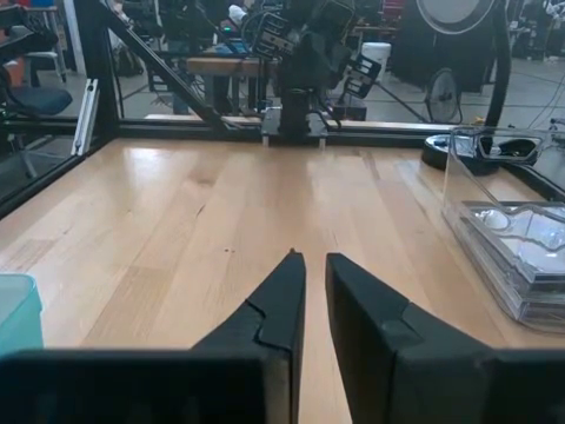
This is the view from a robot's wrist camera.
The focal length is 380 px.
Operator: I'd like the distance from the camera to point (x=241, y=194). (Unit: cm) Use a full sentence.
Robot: Point (x=241, y=194) has a depth from the camera of 52.6 cm.
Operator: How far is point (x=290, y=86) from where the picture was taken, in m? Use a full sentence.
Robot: From where the picture was taken, point (x=290, y=86) is about 0.693 m away.
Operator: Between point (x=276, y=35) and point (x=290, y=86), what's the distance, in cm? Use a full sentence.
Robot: A straight line from point (x=276, y=35) to point (x=290, y=86) would be 16.8 cm long.
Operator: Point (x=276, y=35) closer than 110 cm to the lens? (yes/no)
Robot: Yes
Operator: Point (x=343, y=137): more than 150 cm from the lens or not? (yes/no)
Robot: No
